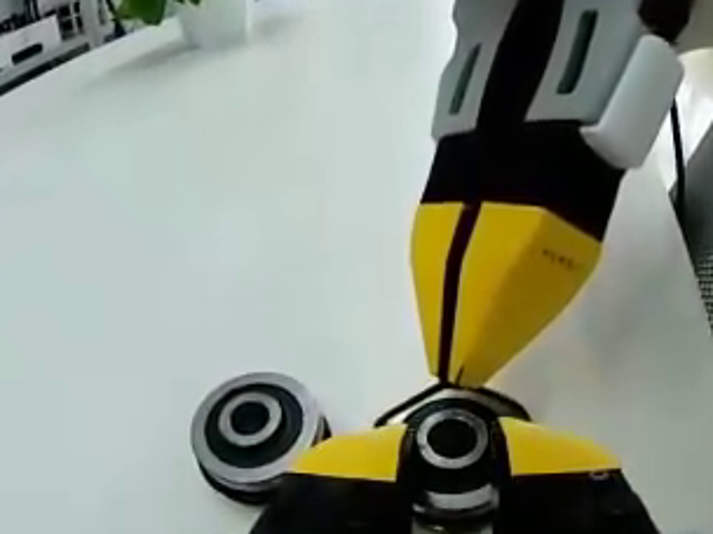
Question: How far is it from point (524, 193) over to the small metal wheel located at (449, 453)?
Answer: That's roughly 7.4 cm.

Question: Distance between point (200, 78) and point (310, 99) please
Answer: Roughly 23.1 cm in a straight line.

Question: how far away is point (134, 432) from point (416, 249)
Answer: The distance is about 12.8 cm.

Question: In this picture, how far from the camera is the small metal wheel located at (449, 453)?
Answer: It's 12.9 cm away.

